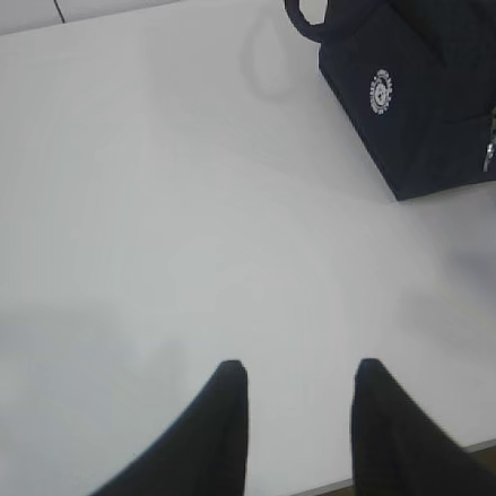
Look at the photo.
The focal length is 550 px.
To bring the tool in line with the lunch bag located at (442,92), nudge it right.
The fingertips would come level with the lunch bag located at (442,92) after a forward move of 11.7 in.
